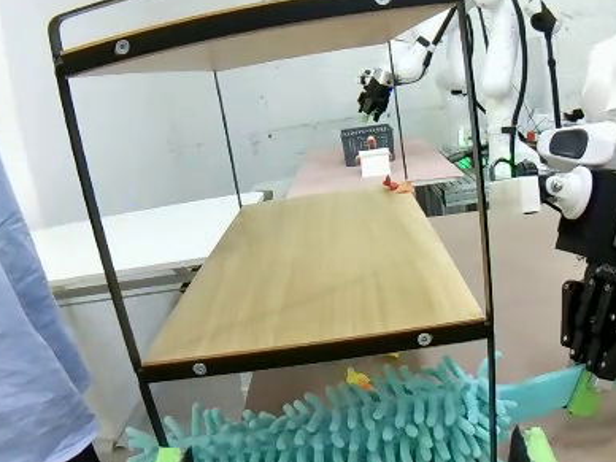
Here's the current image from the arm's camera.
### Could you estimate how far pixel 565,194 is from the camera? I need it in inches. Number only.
14.0

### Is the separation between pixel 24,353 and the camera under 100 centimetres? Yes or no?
Yes.

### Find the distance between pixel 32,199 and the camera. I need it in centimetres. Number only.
180.1

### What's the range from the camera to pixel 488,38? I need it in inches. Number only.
72.8

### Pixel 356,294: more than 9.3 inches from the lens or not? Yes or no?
Yes.

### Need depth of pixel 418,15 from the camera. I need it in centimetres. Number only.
28.5

